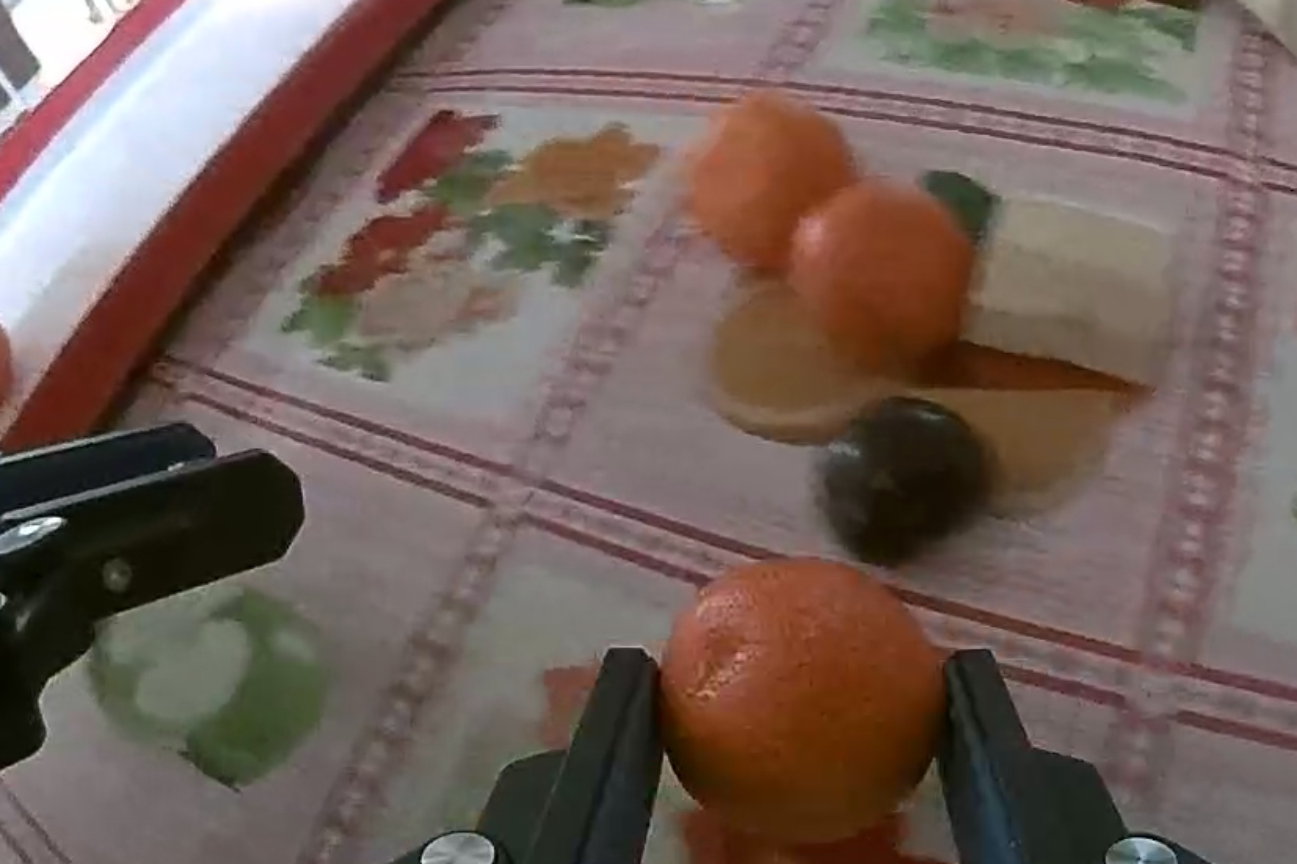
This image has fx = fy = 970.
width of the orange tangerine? Close to 1.3 in.
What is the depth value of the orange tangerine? Close to 4.0 in.
